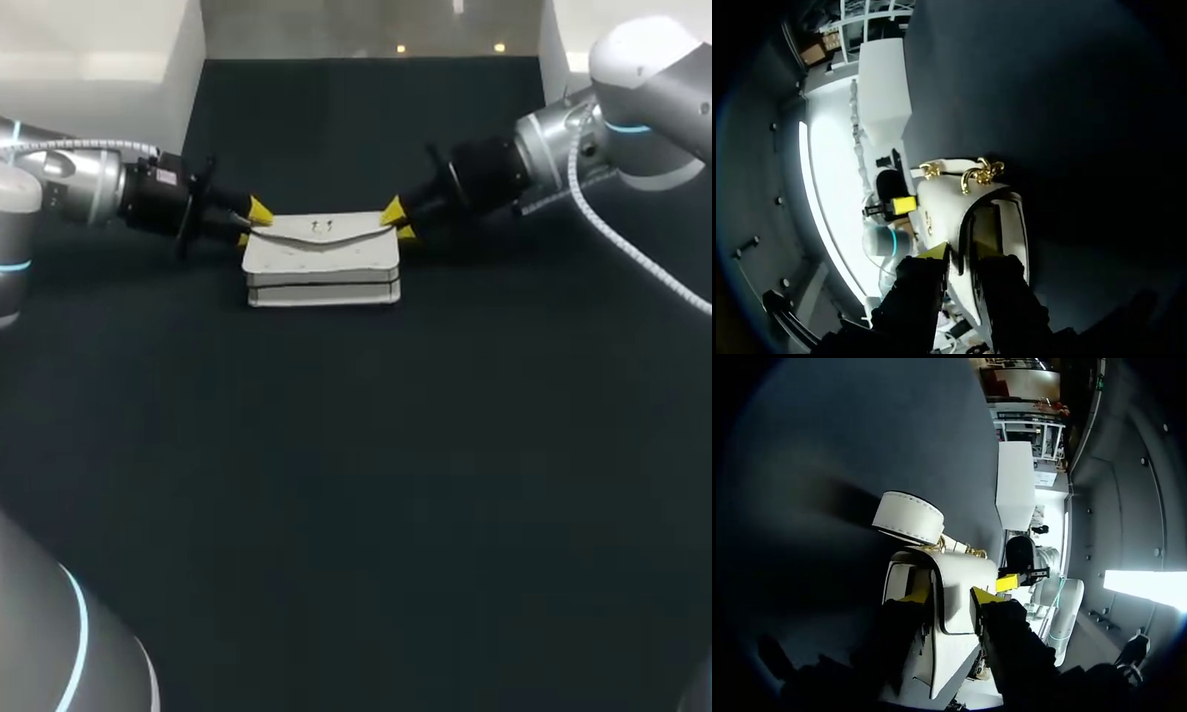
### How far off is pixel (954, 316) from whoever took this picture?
2.91 meters.

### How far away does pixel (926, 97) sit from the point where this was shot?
0.26 meters.

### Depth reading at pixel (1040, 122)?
0.09 meters.

